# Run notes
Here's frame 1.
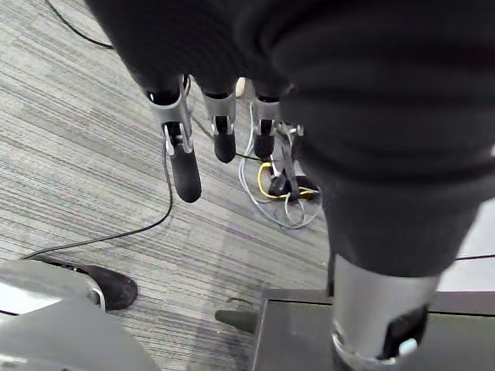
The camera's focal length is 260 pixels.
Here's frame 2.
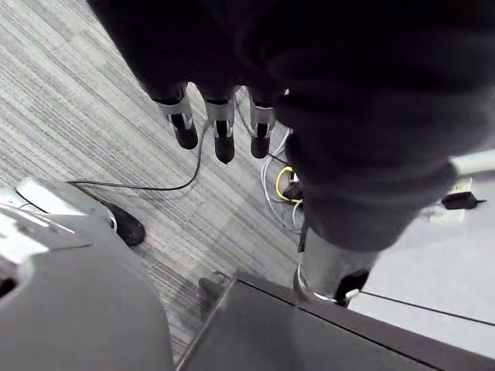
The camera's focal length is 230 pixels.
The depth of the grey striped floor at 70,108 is 527 mm.
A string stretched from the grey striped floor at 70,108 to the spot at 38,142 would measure 101 mm.
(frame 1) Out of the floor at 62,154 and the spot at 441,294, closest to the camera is the spot at 441,294.
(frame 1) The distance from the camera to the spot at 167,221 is 582 mm.
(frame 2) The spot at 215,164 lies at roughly 648 mm from the camera.
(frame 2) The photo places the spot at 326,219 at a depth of 89 mm.
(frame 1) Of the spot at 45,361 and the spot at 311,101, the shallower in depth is the spot at 311,101.
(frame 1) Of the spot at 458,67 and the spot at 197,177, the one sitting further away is the spot at 197,177.
